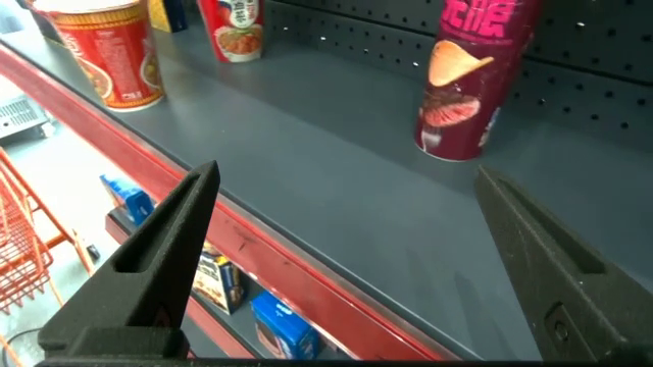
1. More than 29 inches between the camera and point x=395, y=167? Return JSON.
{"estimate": false}
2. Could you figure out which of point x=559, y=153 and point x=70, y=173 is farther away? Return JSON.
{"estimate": "point x=70, y=173"}
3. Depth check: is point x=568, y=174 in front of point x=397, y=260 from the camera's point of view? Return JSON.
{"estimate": false}
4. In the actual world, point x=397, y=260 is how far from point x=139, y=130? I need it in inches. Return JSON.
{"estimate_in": 11.3}
